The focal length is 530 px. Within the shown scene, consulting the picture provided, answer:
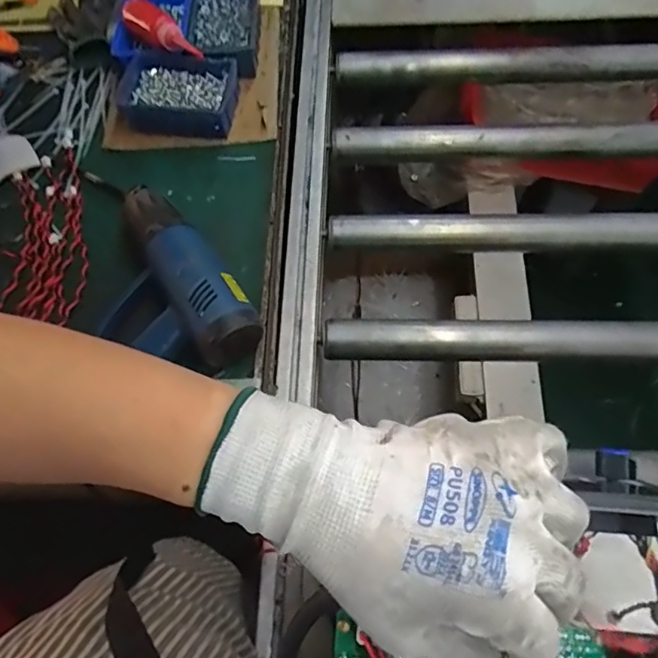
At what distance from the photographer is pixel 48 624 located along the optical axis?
381mm

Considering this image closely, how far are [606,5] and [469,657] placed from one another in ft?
3.11

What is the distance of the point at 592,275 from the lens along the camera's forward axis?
4.915 feet

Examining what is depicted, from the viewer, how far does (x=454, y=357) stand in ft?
2.02

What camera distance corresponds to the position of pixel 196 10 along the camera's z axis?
768 millimetres

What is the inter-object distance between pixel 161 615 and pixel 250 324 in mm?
259

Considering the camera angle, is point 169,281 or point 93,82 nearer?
point 169,281

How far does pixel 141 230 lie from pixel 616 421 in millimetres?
1243

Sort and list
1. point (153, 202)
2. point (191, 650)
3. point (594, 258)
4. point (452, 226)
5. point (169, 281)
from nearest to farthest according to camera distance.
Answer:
point (191, 650) < point (169, 281) < point (153, 202) < point (452, 226) < point (594, 258)

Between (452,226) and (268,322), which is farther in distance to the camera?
(452,226)

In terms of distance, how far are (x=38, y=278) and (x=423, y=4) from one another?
71.5 cm

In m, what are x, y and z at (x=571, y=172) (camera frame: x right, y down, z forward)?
(0.431, -0.279, 0.936)

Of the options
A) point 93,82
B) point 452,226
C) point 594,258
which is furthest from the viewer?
point 594,258

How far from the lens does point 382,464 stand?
20.7 centimetres

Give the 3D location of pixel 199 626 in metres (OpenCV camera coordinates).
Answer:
(-0.104, 0.239, 0.423)

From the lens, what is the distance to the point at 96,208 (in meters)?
0.67

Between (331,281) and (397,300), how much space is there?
17.6cm

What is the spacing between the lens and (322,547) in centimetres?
19.4

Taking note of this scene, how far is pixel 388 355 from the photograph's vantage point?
619 millimetres

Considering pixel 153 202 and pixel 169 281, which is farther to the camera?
pixel 153 202

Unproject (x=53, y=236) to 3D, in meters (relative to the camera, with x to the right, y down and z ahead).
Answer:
(-0.342, -0.115, 0.653)

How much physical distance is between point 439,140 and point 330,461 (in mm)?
620

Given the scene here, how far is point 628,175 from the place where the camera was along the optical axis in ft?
3.08
